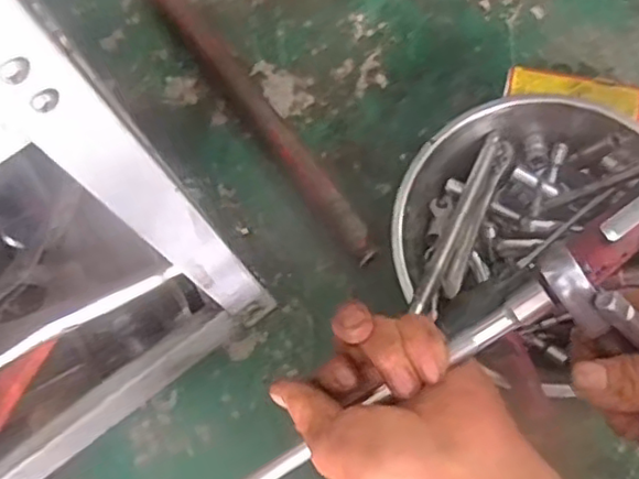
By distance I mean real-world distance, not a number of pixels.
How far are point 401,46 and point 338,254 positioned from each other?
0.799ft

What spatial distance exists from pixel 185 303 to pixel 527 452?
0.34 metres

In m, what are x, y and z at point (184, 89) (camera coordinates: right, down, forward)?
(-0.141, -0.163, 0.766)

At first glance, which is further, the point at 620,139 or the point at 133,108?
the point at 133,108

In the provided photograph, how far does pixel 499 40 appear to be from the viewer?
2.441 ft

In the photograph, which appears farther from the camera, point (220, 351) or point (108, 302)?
point (220, 351)

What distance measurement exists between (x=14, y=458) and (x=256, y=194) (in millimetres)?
316

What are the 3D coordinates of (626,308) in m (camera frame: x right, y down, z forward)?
(0.130, 0.029, 0.278)

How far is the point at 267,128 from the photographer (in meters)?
0.73

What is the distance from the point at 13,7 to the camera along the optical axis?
237 mm

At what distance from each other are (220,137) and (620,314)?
0.54m

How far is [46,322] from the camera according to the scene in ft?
1.67

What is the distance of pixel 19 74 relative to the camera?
255 mm

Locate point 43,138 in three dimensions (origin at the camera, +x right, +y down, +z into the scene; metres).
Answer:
(-0.107, -0.041, 0.290)

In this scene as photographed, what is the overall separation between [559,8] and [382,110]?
23.9 cm

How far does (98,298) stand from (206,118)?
30.3 centimetres

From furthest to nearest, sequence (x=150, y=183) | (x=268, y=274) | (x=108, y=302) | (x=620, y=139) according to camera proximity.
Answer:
(x=268, y=274) → (x=620, y=139) → (x=108, y=302) → (x=150, y=183)

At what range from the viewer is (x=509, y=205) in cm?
64.1

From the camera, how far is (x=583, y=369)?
0.980 ft

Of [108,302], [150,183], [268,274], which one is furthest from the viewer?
[268,274]

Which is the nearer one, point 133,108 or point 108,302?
point 108,302

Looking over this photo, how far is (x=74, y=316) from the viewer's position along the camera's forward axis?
504 millimetres

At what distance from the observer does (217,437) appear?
2.110ft
